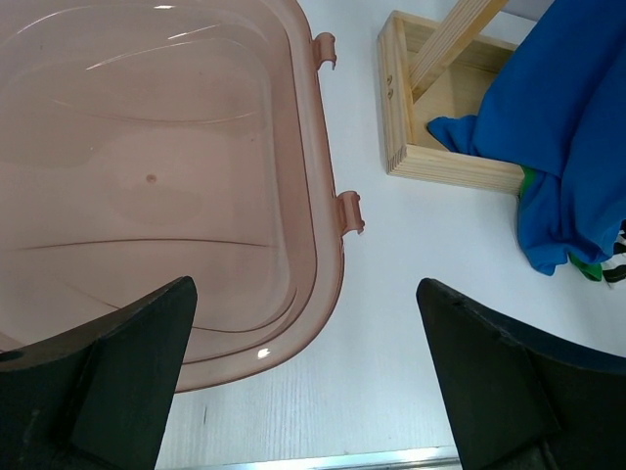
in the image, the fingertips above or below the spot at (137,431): above
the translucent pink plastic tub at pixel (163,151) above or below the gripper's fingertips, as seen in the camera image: above
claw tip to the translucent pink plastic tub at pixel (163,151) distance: 13.2 inches
